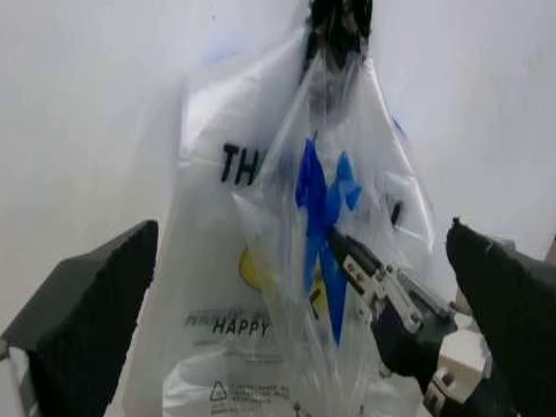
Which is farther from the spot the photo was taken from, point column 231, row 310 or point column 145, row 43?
point column 231, row 310

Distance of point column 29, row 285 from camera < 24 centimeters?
no

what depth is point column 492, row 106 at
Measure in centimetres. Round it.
53 centimeters

